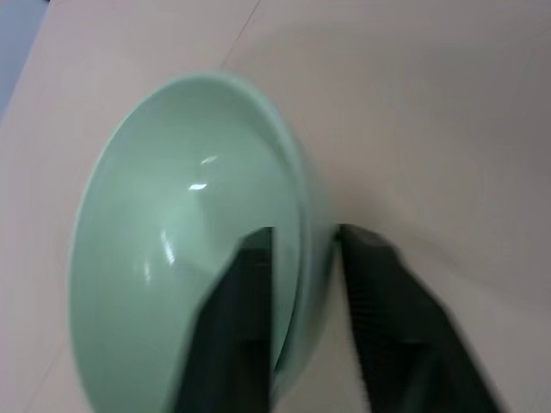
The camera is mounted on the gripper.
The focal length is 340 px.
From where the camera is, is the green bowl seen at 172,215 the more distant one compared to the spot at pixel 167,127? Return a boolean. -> True
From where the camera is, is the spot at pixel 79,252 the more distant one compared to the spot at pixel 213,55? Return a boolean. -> False
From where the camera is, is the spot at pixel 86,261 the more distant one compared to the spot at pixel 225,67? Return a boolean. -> False
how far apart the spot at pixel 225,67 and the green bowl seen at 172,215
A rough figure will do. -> 11 centimetres.
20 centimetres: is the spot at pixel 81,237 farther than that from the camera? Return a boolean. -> False
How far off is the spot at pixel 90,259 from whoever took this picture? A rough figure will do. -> 16 centimetres.
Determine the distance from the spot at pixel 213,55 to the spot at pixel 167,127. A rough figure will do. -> 11 centimetres.
